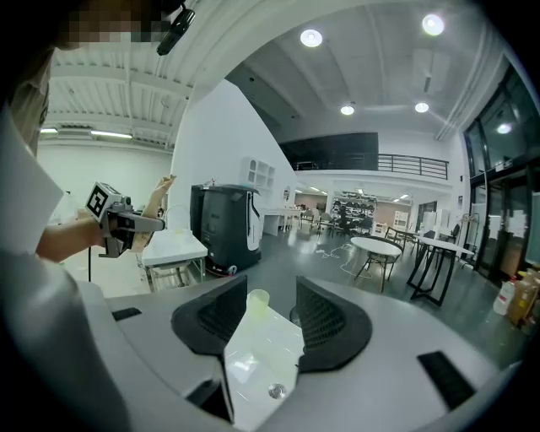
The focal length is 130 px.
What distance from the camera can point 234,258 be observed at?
1.435 metres

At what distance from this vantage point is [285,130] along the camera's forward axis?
271.22 inches

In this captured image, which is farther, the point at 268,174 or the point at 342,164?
the point at 342,164

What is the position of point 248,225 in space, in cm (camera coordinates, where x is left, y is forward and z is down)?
(29.9, 154.8, 13.7)

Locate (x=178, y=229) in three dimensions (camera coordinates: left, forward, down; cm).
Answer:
(110.6, 128.9, 16.9)

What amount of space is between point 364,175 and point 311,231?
3.412 metres

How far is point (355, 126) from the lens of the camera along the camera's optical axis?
467.2cm

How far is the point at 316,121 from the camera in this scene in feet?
18.763

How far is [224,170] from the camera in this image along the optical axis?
8.123 feet

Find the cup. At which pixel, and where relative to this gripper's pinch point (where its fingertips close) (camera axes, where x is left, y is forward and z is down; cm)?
(258, 301), offset (4.8, 33.2, 28.7)

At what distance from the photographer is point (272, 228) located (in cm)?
349.6

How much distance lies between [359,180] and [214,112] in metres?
5.724

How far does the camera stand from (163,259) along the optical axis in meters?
0.679

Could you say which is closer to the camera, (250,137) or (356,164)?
(250,137)

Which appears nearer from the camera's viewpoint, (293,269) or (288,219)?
(293,269)

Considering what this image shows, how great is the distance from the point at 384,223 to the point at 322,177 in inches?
217.77

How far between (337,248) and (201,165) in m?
3.500

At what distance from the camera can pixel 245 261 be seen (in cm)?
156.8
